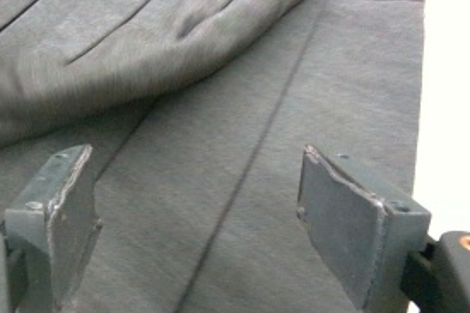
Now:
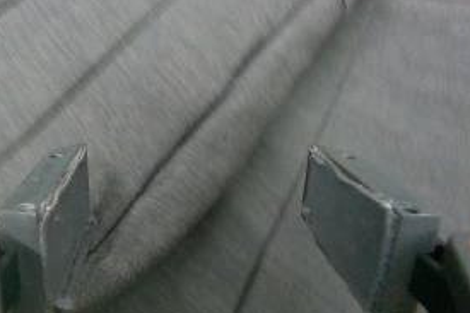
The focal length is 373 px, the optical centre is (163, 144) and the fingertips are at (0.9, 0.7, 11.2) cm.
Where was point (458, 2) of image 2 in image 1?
[394, 2]
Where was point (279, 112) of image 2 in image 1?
[234, 102]
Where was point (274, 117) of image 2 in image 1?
[229, 107]
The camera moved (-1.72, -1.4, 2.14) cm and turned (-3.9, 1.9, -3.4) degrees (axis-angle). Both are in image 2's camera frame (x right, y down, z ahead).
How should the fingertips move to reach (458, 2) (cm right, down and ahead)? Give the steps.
Same point in image 1: (394, 2)
Lens distortion: small
Corrected for the turn = (394, 2) rotated by (3.9, -1.9, 3.4) degrees = (392, -11)
Disparity in x = 392 - 458 = -66 px
Pixels from centre = 392 - 163 = 229 px
Depth = (focal length * move right - pixels from centre * move ahead) / disparity = (373 * (-1.72) - 229 * 2.14) / (-66) = (-641.56 - 490.06) / (-66) = -1131.62 / (-66) = 17.1 cm
Right of the camera: about 13.7 cm
Down from the camera: about -6.6 cm
Offset = (right, down, depth) - fingertips = (13.7, -6.6, 17.1) - (0.9, 0.7, 11.2) = (12.8, -7.3, 5.9) cm
Between the fingers? no
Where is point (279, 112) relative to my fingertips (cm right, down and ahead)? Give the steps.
Same point in image 1: (234, 102)
Lens distortion: small
Corrected for the turn = (234, 102) rotated by (3.9, -1.9, 3.4) degrees = (225, 80)
Disparity in x = 225 - 279 = -54 px
Pixels from centre = 225 - 163 = 62 px
Depth = (focal length * move right - pixels from centre * move ahead) / disparity = (373 * (-1.72) - 62 * 2.14) / (-54) = (-641.56 - 132.68) / (-54) = -774.24 / (-54) = 14.3 cm
Right of the camera = (x - centre x) * depth / focal length = (279 - 163) * 14.3 / 373 = 4.4 cm
Down from the camera = (y - centre y) * depth / focal length = (112 - 144) * 14.3 / 373 = -1.2 cm
Offset = (right, down, depth) - fingertips = (4.4, -1.2, 14.3) - (0.9, 0.7, 11.2) = (3.5, -1.9, 3.1) cm
Between the fingers? no
